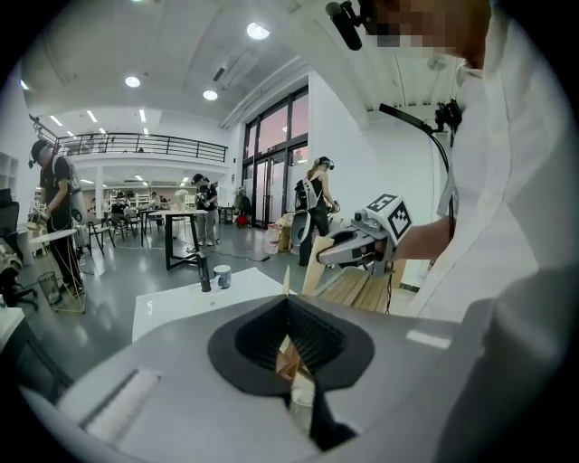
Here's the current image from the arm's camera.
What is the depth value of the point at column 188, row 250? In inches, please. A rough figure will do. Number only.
83

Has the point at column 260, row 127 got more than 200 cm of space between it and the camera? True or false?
true

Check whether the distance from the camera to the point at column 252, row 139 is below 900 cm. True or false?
true

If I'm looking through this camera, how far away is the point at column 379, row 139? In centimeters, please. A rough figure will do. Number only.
180

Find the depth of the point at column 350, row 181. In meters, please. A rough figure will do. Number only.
2.26

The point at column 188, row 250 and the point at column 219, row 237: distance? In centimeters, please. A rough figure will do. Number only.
113

